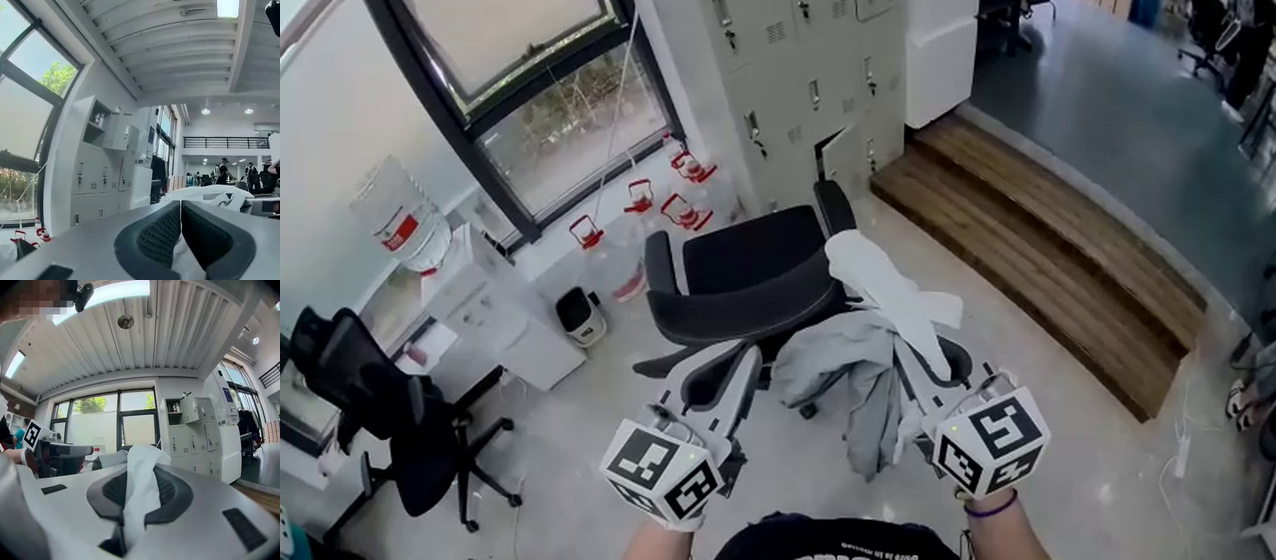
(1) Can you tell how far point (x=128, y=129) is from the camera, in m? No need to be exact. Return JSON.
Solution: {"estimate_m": 1.3}
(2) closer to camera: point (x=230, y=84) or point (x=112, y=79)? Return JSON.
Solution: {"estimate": "point (x=230, y=84)"}
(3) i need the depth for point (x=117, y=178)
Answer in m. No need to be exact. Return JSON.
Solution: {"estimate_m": 1.5}
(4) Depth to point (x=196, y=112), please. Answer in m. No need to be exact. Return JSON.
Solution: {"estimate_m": 4.5}
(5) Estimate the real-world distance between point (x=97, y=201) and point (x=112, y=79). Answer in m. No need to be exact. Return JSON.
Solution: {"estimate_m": 1.9}
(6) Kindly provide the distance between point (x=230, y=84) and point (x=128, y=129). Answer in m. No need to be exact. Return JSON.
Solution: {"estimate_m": 1.9}
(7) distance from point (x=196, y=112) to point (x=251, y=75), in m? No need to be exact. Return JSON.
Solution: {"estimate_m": 3.2}
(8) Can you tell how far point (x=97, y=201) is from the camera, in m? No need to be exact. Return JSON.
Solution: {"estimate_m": 1.2}
